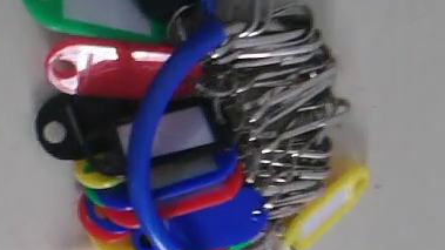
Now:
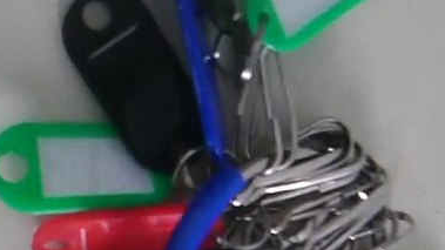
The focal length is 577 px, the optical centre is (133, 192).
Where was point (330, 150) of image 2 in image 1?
[294, 30]
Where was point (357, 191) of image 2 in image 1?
[309, 71]
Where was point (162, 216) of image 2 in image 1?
[153, 54]
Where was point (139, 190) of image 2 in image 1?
[139, 31]
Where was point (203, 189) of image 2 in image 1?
[191, 36]
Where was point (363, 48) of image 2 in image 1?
out of view
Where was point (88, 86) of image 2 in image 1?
out of view
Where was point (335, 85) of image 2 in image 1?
out of view
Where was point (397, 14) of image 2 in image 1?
out of view
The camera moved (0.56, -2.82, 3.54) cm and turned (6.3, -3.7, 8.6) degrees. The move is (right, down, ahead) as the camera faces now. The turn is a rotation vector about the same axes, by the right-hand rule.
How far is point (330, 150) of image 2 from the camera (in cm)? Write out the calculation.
Match in image 1: (294, 30)
Lens distortion: small
Without the rotation = (294, 30) rotated by (-6.3, 3.7, -8.6) degrees = (309, 69)
Disparity in y = 69 - 150 = -81 px
Pixels from centre = 69 - 192 = -123 px
Depth = (focal length · move down - pixels from centre · move ahead) / disparity = (577 · (-2.82) - (-123) · 3.54) / (-81) = (-1627.14 - (-435.42)) / (-81) = -1191.72 / (-81) = 14.7 cm
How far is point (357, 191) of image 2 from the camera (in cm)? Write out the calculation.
Match in image 1: (309, 71)
Lens distortion: small
Without the rotation = (309, 71) rotated by (-6.3, 3.7, -8.6) degrees = (331, 106)
Disparity in y = 106 - 191 = -85 px
Pixels from centre = 106 - 192 = -86 px
Depth = (focal length · move down - pixels from centre · move ahead) / disparity = (577 · (-2.82) - (-86) · 3.54) / (-85) = (-1627.14 - (-304.44)) / (-85) = -1322.7 / (-85) = 15.6 cm
